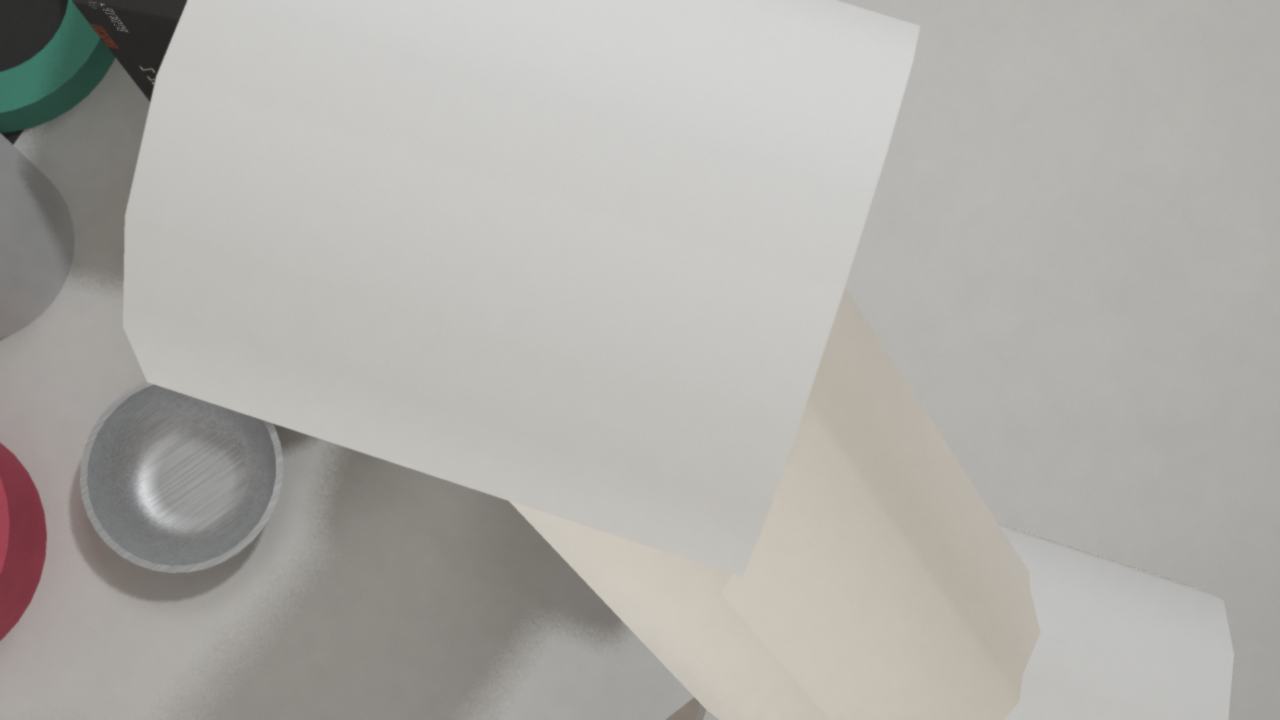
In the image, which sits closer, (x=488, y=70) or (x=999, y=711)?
(x=488, y=70)

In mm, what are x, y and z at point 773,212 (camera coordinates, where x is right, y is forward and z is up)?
(21, 284, 24)

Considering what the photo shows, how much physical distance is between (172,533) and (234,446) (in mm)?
46

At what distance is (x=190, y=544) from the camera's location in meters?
0.771

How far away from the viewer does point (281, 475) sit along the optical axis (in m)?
0.757

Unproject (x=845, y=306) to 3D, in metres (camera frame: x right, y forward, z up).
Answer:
(0.042, 0.360, 0.011)

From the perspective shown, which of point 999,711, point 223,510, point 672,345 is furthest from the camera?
point 223,510

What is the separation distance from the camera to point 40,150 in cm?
81.6

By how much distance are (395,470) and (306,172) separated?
0.507m

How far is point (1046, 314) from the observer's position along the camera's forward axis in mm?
802

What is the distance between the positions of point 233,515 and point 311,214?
0.511 m

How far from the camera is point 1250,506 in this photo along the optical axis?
0.785 metres

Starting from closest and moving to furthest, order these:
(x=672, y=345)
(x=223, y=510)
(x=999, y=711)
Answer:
(x=672, y=345), (x=999, y=711), (x=223, y=510)

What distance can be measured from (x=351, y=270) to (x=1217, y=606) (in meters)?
0.257

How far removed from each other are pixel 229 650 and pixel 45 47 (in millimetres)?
284

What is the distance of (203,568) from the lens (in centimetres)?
74.9

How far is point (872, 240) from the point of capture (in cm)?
80.9

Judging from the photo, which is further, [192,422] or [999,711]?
[192,422]

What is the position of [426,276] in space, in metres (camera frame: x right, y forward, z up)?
(-0.035, 0.290, 0.014)

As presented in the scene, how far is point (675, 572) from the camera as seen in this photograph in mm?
354

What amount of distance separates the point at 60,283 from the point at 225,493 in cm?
12.3

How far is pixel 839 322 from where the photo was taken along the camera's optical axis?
351 mm
